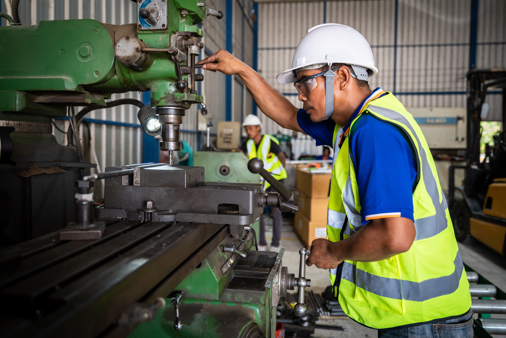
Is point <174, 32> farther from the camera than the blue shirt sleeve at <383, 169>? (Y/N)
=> Y.
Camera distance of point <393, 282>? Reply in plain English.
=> The distance from the camera to point <393, 282> is 134 cm.
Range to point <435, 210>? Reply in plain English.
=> Seen from the camera, point <435, 210> lies at a depth of 133 cm.
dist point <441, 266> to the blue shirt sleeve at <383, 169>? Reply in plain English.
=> The real-world distance between point <441, 266> and the blue shirt sleeve at <383, 169> is approximately 40 cm.
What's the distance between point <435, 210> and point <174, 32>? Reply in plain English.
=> Measured point to point, point <435, 210> and point <174, 32> are 101 cm apart.
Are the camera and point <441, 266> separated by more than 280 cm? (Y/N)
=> N.
